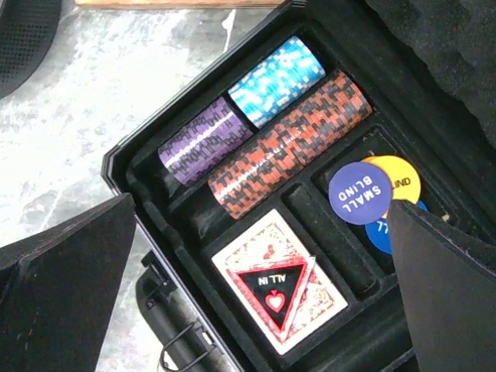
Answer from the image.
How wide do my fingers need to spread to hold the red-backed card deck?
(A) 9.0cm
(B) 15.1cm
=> A
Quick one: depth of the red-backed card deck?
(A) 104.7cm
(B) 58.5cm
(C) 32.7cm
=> C
